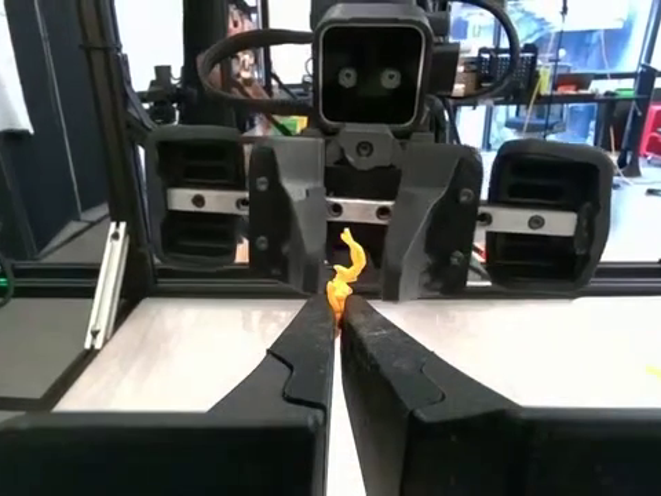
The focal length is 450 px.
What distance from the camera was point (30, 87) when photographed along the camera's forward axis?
102.47 inches

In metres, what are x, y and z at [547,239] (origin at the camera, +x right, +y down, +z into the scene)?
(0.090, -0.004, 0.192)

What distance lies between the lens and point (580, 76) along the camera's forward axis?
12.292 ft

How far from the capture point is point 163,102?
63.04 inches

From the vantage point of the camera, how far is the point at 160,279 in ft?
1.922

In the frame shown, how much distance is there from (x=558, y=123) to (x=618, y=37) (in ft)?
2.536

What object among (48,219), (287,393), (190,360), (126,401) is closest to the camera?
(287,393)

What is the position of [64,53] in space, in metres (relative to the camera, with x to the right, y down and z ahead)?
(-1.789, -1.309, 2.862)

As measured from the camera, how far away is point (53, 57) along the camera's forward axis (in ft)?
9.037

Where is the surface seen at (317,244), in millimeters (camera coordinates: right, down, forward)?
(-5, -1, 146)

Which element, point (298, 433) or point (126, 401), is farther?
point (126, 401)

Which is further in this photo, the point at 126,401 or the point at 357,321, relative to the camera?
the point at 126,401

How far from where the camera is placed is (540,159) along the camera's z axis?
0.590 feet

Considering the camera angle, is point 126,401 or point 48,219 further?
point 48,219

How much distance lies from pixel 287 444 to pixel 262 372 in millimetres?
35

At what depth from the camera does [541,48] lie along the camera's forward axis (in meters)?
3.687

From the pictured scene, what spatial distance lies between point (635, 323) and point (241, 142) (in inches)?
19.94

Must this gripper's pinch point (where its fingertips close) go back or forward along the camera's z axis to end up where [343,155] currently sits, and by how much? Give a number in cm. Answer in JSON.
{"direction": "forward", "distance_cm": 8.4}

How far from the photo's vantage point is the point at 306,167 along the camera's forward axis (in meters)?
0.170

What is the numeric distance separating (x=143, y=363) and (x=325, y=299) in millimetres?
407

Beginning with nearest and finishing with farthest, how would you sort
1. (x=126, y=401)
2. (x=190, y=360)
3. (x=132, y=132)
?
(x=126, y=401)
(x=190, y=360)
(x=132, y=132)

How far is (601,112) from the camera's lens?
381.1 centimetres

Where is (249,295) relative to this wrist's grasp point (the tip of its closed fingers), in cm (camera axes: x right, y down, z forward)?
(-10.8, 4.3, 46.6)

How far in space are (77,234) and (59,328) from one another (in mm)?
2947

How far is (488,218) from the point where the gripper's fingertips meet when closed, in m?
0.099

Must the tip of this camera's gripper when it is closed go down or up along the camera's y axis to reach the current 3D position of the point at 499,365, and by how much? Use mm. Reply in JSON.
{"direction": "down", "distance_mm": 95}

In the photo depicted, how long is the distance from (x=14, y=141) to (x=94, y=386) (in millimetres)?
2720
